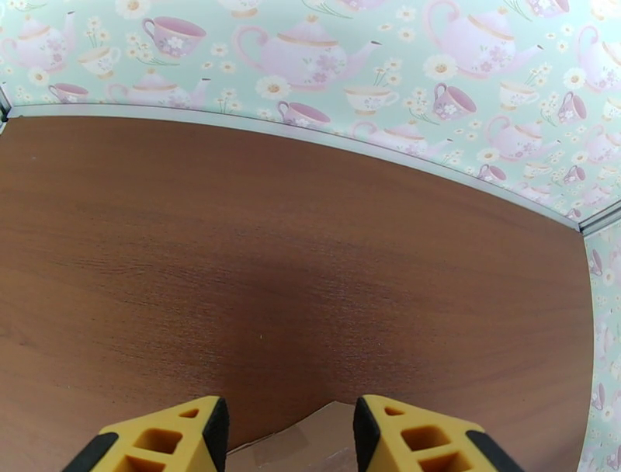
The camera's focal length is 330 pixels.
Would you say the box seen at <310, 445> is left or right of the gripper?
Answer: Right.
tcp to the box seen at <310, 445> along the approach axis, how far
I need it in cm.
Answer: 9.0 cm.
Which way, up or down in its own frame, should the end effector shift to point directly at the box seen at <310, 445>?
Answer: Down.
